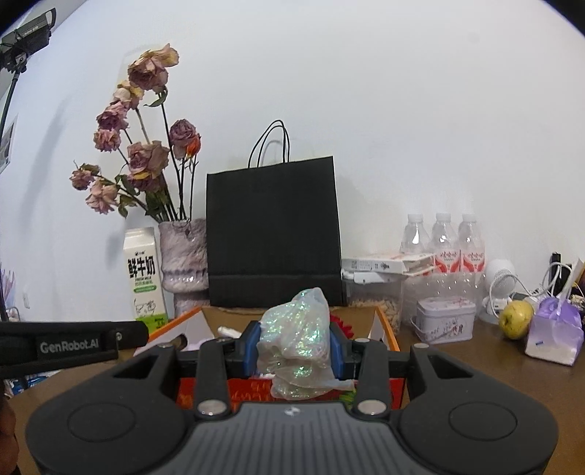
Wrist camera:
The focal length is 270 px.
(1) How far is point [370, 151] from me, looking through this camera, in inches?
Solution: Somewhere near 20.7 in.
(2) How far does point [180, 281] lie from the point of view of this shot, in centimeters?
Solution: Its depth is about 51.2 cm.
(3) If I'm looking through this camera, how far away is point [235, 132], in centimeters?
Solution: I'd estimate 57.9 cm.
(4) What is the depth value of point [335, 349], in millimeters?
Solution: Roughly 108 mm from the viewpoint.
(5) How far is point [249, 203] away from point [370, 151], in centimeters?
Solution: 27.7 cm or so.
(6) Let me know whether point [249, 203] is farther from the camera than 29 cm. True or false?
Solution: True
